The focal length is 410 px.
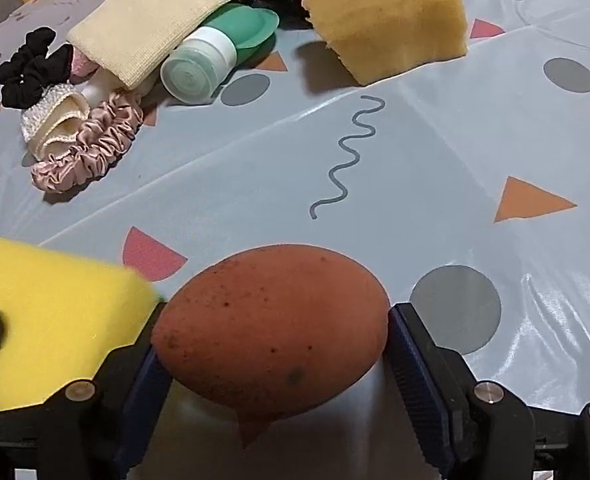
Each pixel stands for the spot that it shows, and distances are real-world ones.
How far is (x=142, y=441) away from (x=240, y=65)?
231 millimetres

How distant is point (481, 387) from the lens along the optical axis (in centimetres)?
7.9

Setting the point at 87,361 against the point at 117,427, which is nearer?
the point at 117,427

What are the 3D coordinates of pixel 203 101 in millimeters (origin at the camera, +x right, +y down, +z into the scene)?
(-55, -82, 230)

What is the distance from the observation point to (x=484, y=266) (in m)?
0.135

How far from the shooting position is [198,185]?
0.626ft

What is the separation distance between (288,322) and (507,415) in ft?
0.177

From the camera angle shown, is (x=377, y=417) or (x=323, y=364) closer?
(x=323, y=364)

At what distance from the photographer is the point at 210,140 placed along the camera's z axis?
0.209 metres

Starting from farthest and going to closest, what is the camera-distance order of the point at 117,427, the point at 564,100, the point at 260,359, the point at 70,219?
1. the point at 70,219
2. the point at 564,100
3. the point at 260,359
4. the point at 117,427

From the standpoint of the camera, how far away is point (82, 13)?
44.8 cm

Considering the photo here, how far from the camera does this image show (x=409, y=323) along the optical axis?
0.341 feet

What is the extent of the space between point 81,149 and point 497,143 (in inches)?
8.94

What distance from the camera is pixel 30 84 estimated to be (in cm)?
21.9

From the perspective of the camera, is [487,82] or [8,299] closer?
[8,299]

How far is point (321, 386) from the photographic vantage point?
9.7cm

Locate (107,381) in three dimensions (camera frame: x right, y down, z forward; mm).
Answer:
(-42, 33, 82)

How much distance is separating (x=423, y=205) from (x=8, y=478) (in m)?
0.157

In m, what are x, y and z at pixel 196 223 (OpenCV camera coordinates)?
(-0.043, -0.007, 0.178)

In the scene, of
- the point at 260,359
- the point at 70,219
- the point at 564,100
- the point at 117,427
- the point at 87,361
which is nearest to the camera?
the point at 117,427

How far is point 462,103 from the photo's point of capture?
0.583ft

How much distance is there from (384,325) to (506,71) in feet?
0.520

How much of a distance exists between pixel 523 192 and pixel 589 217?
30mm
